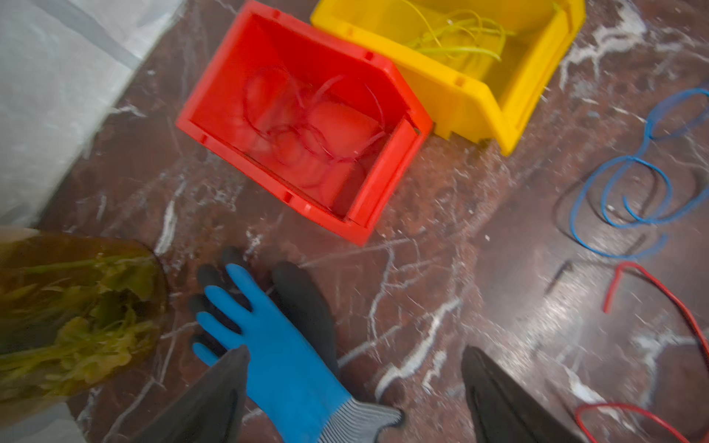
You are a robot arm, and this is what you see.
Can you tell me if the yellow bin located at [478, 94] is right or left of the glove in this shot?
=> right
To get to the yellow bin located at [478, 94], must the red bin located at [301, 106] move right or left in the picture?
=> right
Does the red bin located at [301, 106] measure wider than 8 cm? Write 1 for yes and 0 for no.
=> 1
To get to the glove, what vertical direction in the photo does the red bin located at [301, 106] need to move in?
=> down
Can you tell whether the red bin located at [301, 106] is farther from the camera or closer to it than the yellow bin located at [478, 94]?
=> farther
